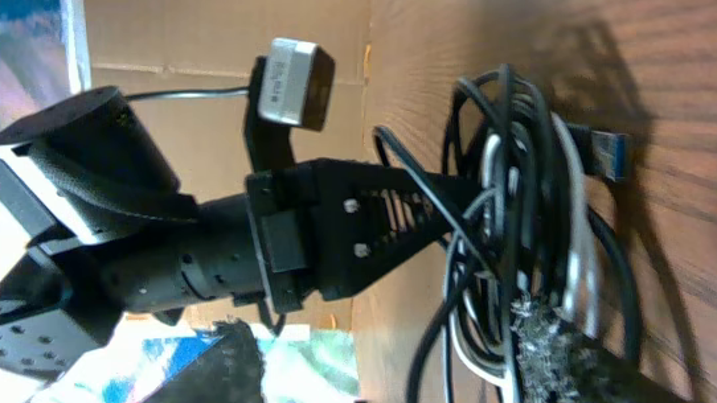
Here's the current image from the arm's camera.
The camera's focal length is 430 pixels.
Operator: distance from camera to the point at (74, 21) in inches? Format: JSON
Robot: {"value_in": 35.1}
Operator: does the camera sit more than 16 inches from the point at (180, 230)
Format: JSON
Robot: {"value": false}
Operator: Under 10 inches from the camera, the point at (254, 87)? Format: JSON
Robot: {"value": true}
Operator: Tell me how far into the scene the point at (132, 225) sits, measured from the camera. (in inches) Format: JSON
Robot: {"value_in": 8.2}
